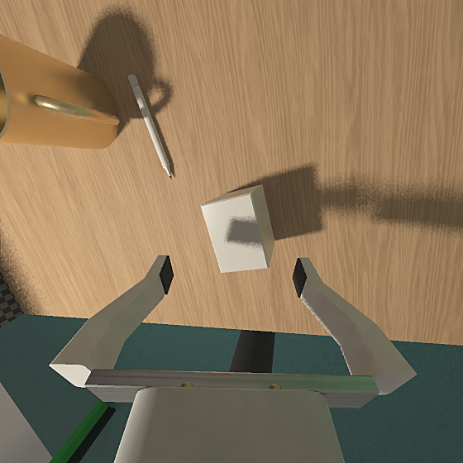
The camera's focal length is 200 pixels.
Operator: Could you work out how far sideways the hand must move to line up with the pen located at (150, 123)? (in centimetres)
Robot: left: 9.7 centimetres
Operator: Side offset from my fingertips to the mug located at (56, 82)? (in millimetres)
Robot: left: 160 millimetres
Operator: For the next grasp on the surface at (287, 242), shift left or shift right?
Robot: right
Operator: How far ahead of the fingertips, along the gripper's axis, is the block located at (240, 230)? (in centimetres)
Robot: 3.8 centimetres
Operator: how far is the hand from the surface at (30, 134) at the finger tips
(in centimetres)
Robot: 21.5 centimetres
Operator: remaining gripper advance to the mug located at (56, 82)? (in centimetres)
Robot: 11.7 centimetres
